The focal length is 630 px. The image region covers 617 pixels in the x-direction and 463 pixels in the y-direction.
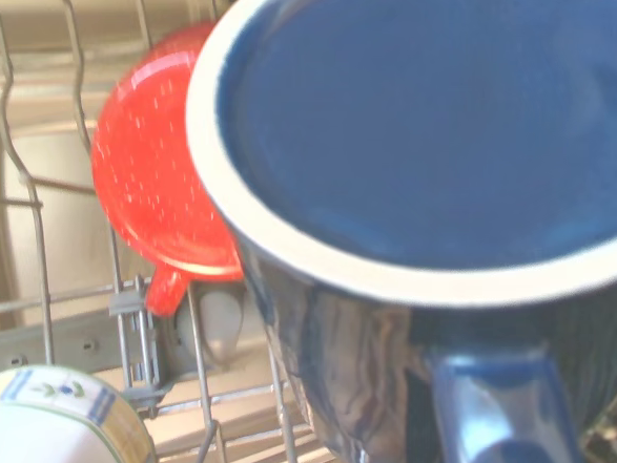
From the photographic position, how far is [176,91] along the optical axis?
203 millimetres

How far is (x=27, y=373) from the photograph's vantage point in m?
0.237

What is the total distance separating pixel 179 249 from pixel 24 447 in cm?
7.8

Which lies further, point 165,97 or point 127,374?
point 127,374

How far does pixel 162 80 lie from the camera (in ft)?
0.665

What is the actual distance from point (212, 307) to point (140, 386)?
4.7 centimetres

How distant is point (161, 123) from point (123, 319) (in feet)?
0.388

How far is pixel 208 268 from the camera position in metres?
0.222

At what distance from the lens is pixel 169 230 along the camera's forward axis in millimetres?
219

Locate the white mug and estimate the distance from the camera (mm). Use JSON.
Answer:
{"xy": [57, 429], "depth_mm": 213}

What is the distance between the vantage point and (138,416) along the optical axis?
25.1 centimetres

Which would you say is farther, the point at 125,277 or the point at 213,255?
the point at 125,277

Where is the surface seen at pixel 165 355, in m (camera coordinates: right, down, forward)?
(-0.067, 0.058, 0.299)

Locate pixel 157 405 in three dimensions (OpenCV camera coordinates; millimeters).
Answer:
(-66, 76, 278)

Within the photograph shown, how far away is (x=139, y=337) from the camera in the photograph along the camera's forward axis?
29.0 centimetres

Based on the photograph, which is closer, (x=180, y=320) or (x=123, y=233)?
(x=123, y=233)

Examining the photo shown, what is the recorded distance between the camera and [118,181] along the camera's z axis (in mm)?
212

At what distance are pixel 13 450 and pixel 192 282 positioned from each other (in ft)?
0.377
